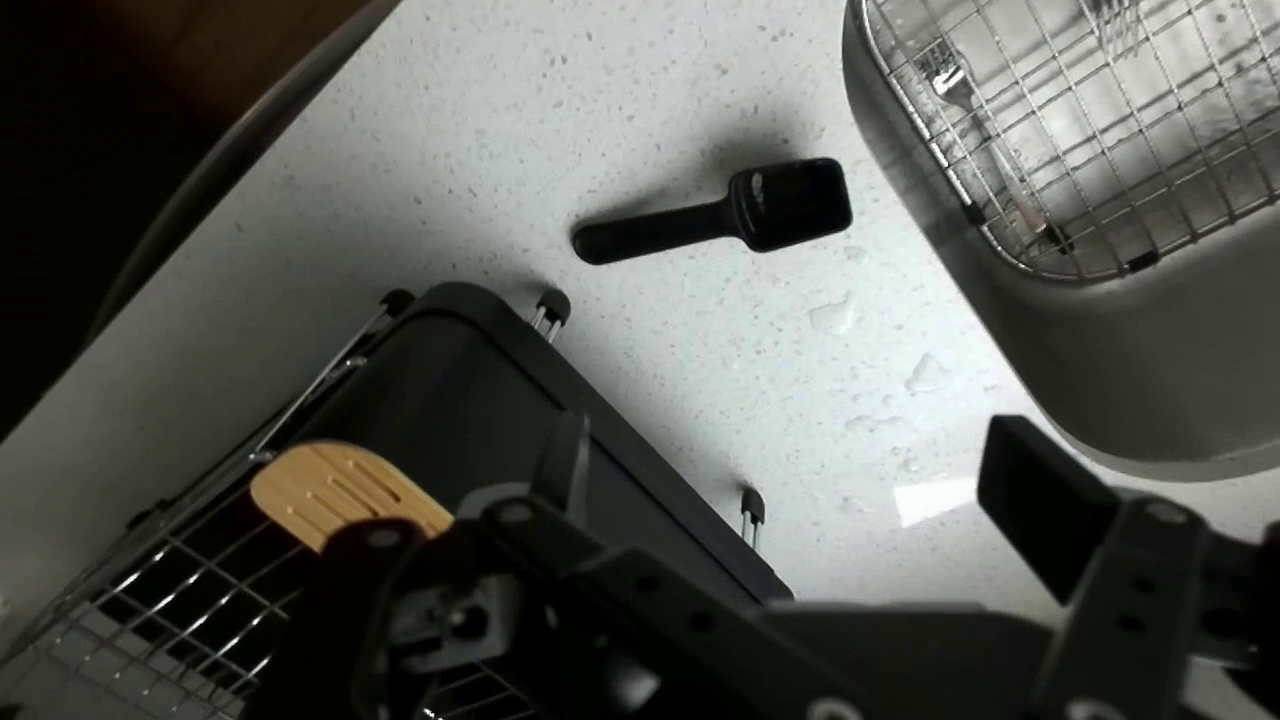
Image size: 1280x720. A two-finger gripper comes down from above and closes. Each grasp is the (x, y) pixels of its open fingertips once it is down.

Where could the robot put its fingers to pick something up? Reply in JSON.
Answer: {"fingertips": [[692, 181], [711, 252]]}

